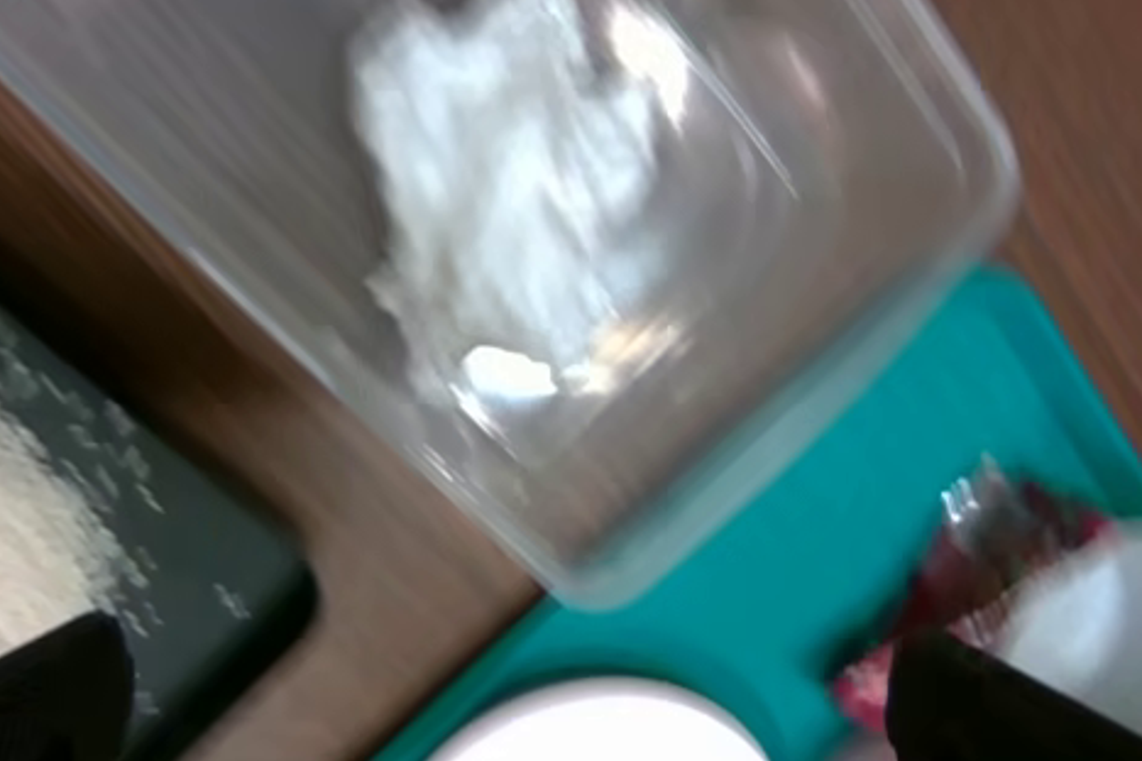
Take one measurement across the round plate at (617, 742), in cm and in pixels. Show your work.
Actual size ≈ 14.0 cm
Opposite edges: (441, 746), (756, 746)
Size in the image = 756 − 441 = 315 px
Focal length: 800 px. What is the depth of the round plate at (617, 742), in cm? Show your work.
Depth = focal length × actual size ÷ size in the image = 800 × 14.0 ÷ 315 = 35.6 cm
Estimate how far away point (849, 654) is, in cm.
36.8
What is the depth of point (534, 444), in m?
0.322
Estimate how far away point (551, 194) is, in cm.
25.9
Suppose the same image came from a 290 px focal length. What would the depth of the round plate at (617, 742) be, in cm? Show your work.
Depth = focal length × actual size ÷ size in the image = 290 × 14.0 ÷ 315 = 12.9 cm
